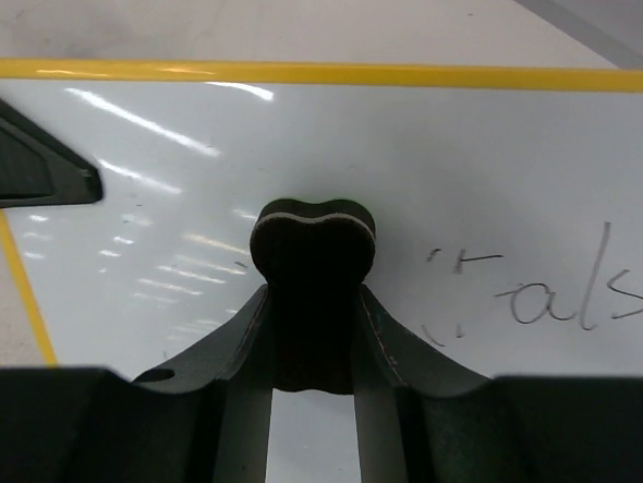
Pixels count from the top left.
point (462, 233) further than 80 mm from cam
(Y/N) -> Y
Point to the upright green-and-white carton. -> not in frame
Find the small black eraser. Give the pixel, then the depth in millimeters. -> (313, 264), 134 mm
